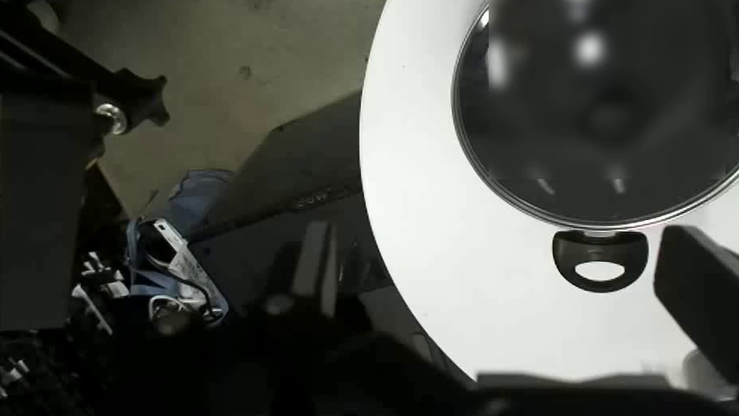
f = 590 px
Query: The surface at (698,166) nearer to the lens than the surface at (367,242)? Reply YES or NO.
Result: YES
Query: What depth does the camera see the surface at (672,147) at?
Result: 18.9 inches
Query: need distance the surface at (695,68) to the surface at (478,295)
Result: 15.3 inches
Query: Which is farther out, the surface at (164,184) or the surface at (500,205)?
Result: the surface at (164,184)
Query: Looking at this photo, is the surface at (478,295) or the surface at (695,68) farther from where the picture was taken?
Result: the surface at (478,295)
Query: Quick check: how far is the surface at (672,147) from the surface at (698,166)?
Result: 1.0 inches
